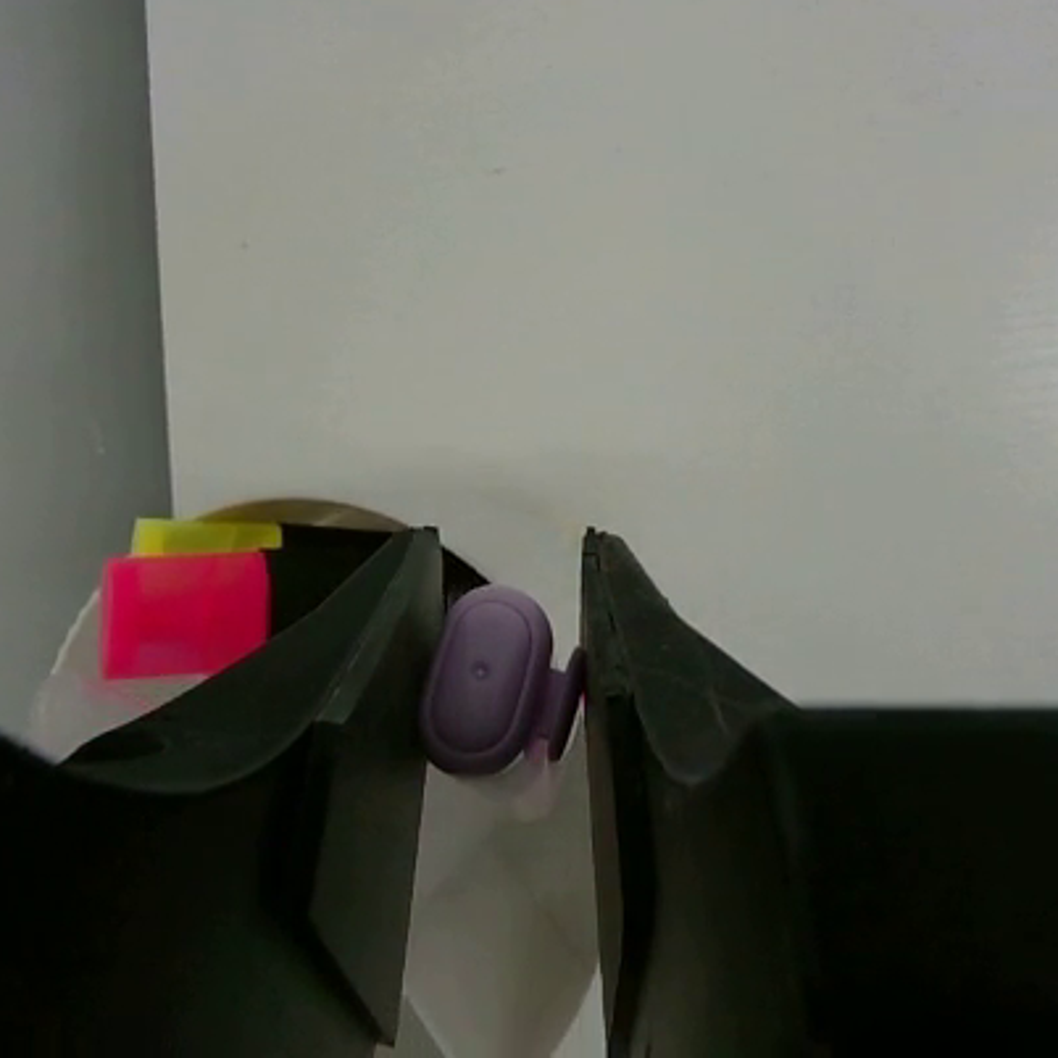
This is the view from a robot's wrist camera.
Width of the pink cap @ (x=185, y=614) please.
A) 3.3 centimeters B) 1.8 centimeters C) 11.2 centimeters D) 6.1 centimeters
A
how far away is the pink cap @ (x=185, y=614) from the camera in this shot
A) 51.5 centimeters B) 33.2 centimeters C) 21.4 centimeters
C
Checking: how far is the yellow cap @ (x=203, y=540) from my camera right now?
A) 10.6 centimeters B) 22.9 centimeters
B
